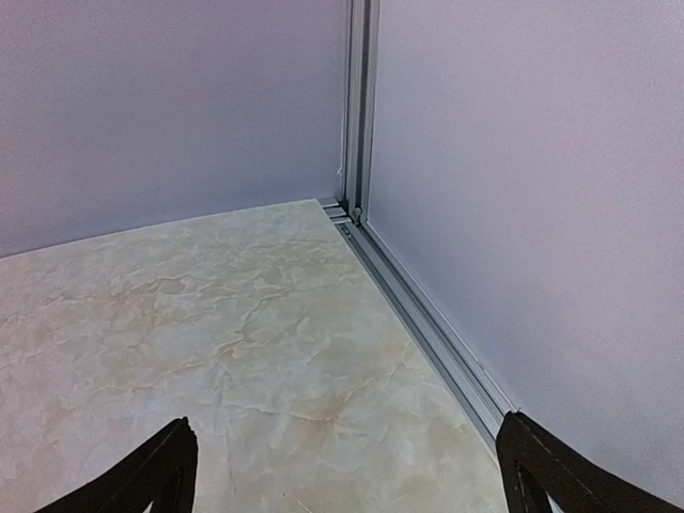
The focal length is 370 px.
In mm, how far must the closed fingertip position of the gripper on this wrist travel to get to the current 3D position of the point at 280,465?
122

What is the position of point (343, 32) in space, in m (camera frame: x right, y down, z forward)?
(0.000, -0.272, 0.390)

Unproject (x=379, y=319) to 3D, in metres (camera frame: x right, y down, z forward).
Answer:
(0.030, 0.052, 0.293)

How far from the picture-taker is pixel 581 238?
0.181 metres

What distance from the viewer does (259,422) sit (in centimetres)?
20.9

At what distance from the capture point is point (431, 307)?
1.065 feet

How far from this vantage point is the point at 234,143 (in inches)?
16.53

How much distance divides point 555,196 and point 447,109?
135mm

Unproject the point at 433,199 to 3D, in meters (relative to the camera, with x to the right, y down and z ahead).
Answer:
(0.086, -0.053, 0.338)

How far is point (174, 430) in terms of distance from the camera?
8.3cm

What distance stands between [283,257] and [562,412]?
0.920ft

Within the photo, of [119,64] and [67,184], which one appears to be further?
[67,184]

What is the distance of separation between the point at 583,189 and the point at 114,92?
0.449 meters

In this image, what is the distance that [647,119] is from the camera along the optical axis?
0.125m

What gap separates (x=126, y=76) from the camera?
1.068ft

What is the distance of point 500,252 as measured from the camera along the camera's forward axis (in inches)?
10.05

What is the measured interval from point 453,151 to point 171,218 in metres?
0.350

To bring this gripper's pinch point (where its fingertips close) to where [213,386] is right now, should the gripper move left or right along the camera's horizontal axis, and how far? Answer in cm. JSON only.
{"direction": "left", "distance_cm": 9.1}

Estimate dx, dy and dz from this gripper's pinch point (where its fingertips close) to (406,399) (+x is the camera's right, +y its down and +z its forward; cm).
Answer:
(4.1, 4.4, 13.6)

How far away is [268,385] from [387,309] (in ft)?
0.391

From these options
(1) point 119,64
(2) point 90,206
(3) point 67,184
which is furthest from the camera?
(2) point 90,206

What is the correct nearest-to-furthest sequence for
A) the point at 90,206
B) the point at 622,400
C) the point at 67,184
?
the point at 622,400, the point at 67,184, the point at 90,206

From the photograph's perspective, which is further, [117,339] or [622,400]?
[117,339]

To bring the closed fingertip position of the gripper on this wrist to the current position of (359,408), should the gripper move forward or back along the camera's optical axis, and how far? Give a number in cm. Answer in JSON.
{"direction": "forward", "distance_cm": 12.9}

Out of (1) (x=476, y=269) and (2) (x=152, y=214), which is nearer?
(1) (x=476, y=269)

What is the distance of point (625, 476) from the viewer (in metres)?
0.142

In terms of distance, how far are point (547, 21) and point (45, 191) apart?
1.753 feet
